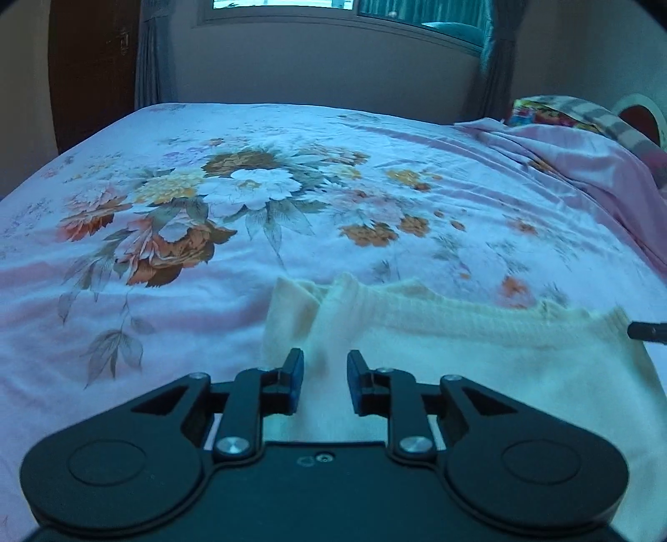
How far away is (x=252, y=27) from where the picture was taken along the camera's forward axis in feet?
3.967

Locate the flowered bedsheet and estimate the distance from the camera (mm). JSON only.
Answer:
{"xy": [208, 267], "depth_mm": 265}

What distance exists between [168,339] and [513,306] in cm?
30.9

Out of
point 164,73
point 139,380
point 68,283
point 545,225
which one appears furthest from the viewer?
point 164,73

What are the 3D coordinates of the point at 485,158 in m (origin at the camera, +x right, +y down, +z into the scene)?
(0.389, -0.302, 0.644)

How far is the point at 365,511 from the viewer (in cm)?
4.3

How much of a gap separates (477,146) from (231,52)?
1377 millimetres

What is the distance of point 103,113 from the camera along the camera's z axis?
1384mm

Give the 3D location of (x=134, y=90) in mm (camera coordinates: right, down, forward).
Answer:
(-1136, -1134, 1310)

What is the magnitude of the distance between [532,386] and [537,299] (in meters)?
0.124

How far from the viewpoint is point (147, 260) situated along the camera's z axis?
0.865ft

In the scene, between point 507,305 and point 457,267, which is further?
point 457,267

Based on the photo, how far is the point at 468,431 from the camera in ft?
0.203

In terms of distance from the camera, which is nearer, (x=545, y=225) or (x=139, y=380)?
(x=139, y=380)

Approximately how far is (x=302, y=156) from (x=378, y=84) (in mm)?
1303

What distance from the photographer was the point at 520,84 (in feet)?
4.213

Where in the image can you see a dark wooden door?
(91, 70)

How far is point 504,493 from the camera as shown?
0.040 m

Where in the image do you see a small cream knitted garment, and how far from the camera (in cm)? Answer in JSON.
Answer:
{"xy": [458, 358], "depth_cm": 21.1}

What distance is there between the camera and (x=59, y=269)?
9.40 inches
